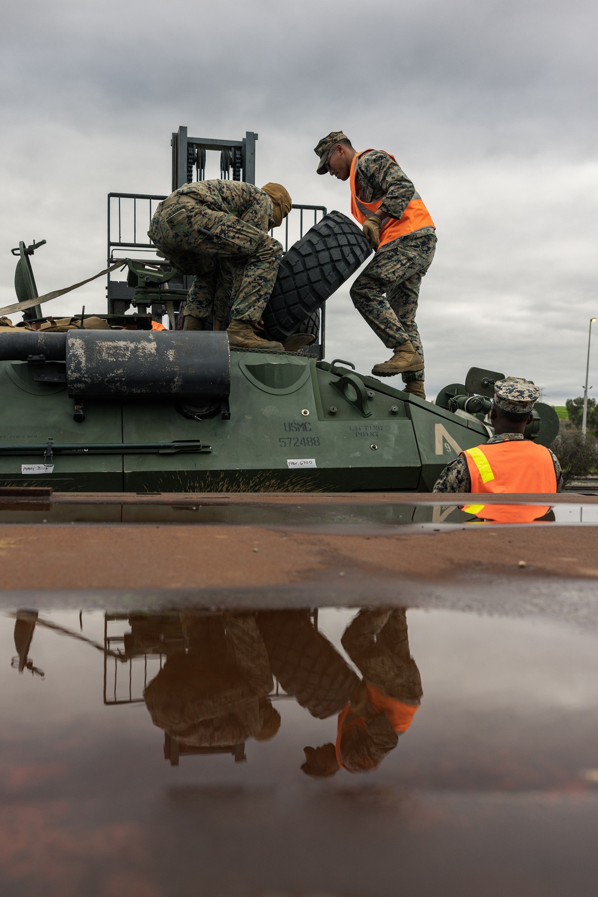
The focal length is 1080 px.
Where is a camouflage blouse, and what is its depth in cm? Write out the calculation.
Position in the image: (461, 476)
Edge pixels: (438, 478), (556, 456)
Size in pixels = sqrt((556 - 438)^2 + (478 - 456)^2) = 120 px
True size: about 54.9 cm
Depth = focal length * true size / size in pixels = 1080 * 54.9 / 120 = 494.1 cm
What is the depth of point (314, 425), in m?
5.899
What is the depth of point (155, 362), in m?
5.635
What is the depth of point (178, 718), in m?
2.640
